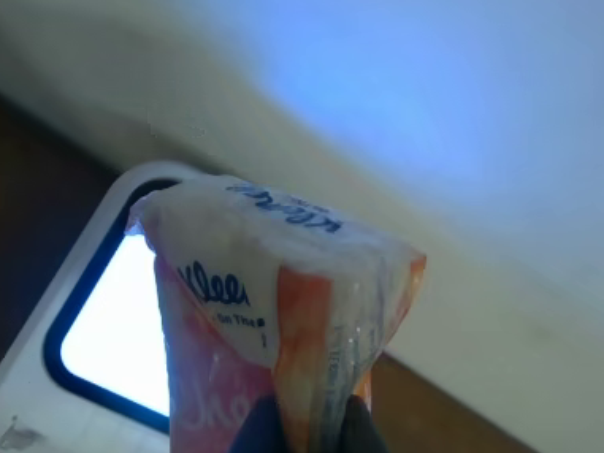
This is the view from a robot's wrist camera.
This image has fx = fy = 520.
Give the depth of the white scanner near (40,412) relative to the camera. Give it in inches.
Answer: Approximately 6.7 inches.
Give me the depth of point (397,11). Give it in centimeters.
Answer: It's roughly 14.9 centimeters from the lens.
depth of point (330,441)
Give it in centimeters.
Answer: 8.4 centimeters or so.
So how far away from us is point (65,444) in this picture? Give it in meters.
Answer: The camera is 0.172 meters from point (65,444).
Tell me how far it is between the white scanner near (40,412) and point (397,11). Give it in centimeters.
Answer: Somewhere around 17.1 centimeters.
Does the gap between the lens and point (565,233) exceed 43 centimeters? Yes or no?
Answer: no
